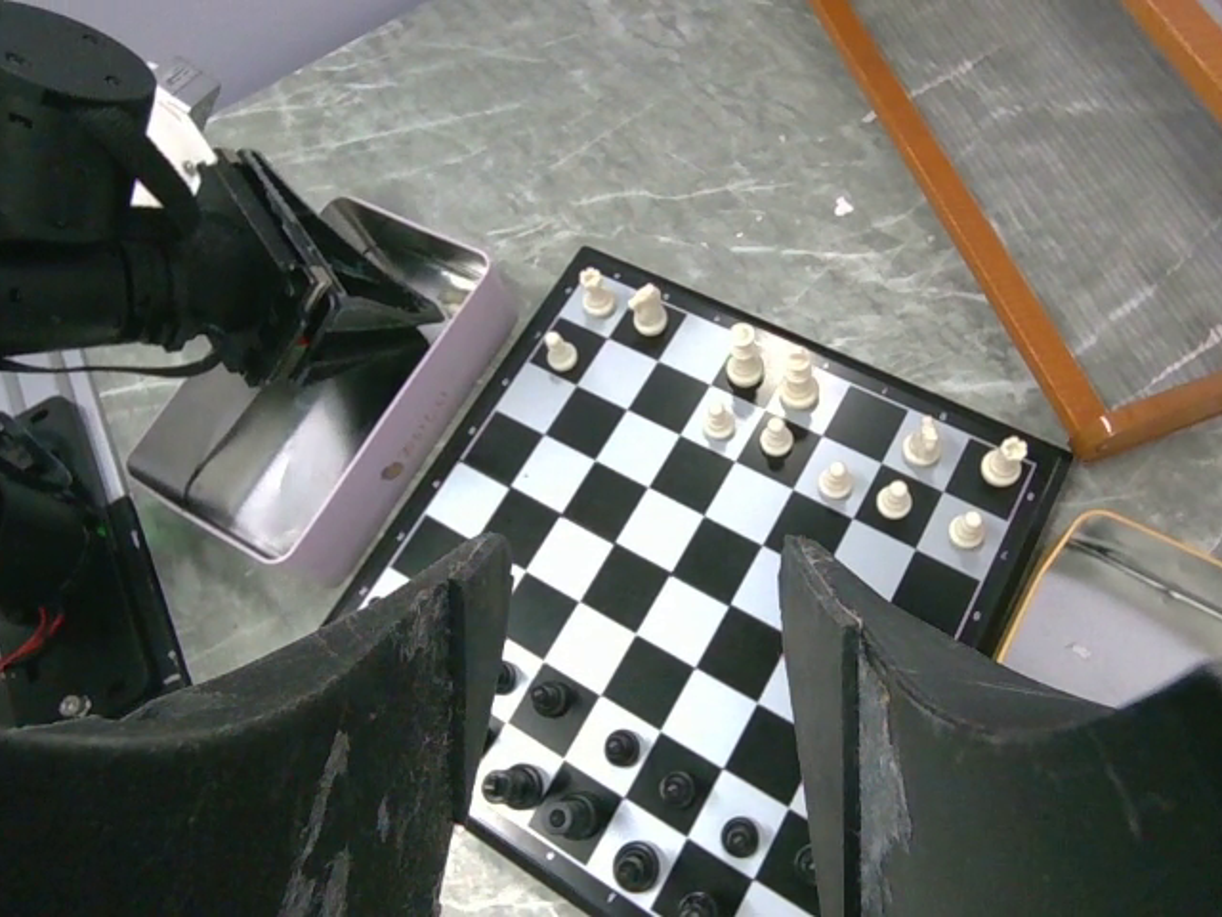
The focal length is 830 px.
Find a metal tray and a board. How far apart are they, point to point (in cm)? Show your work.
Metal tray: pixel (1135, 610), depth ≈ 37.4 cm
Board: pixel (646, 511), depth ≈ 40.6 cm
Difference across the image ≈ 22.7 cm
Depth difference = 40.6 − 37.4 = 3.2 cm
Distance = √(difference across the image² + depth difference²) = √(22.7² + 3.2²) = 22.9 cm
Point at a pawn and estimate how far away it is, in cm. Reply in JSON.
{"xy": [562, 352], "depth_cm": 43.6}
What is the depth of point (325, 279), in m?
0.372
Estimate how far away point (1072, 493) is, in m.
0.399
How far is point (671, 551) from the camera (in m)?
0.396
